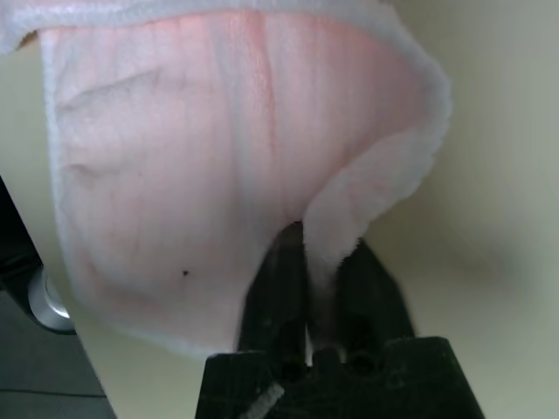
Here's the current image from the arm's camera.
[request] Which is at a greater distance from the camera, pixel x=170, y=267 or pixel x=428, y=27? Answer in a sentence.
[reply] I'd go with pixel x=170, y=267.
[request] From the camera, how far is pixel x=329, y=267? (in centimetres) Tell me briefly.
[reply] About 10.1 cm.
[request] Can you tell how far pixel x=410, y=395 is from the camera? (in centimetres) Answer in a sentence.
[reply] It's about 5.8 cm away.
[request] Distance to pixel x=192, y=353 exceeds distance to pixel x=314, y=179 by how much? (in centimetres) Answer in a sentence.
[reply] It's 2.2 cm farther away.
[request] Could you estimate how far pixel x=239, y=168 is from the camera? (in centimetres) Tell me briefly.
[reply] 13.5 cm from the camera.
